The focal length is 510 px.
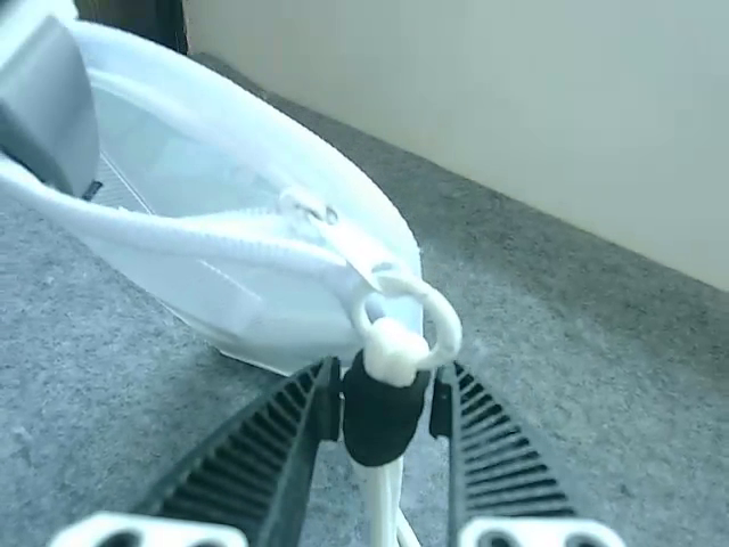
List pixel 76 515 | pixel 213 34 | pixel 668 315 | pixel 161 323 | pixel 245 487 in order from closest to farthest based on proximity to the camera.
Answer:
pixel 245 487
pixel 76 515
pixel 161 323
pixel 668 315
pixel 213 34

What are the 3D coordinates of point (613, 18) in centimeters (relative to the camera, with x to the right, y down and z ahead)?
(15.9, -17.3, 34.9)

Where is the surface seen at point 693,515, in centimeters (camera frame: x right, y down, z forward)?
(15.5, 11.9, 25.2)

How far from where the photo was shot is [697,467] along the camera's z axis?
0.273m

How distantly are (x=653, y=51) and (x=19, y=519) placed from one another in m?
0.443

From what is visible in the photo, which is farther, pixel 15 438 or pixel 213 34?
pixel 213 34

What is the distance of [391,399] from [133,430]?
198 mm

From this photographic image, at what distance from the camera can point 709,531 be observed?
0.247m

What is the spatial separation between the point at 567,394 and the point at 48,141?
0.917 ft

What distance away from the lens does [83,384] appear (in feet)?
0.919

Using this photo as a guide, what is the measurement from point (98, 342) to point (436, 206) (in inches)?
10.74

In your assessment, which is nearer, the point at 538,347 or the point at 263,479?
the point at 263,479

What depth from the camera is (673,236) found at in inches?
15.35

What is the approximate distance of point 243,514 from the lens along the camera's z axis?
0.260 ft

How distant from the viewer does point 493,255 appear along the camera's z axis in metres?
0.394

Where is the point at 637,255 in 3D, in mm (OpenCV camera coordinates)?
(204, -14, 408)

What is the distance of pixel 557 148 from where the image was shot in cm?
41.4

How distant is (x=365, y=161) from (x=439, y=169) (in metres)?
0.071

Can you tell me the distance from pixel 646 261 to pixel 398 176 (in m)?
0.219

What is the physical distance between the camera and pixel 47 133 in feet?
0.401

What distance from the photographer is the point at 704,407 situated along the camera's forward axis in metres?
0.303

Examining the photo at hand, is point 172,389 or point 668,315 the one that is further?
point 668,315

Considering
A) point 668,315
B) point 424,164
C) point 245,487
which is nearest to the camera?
point 245,487
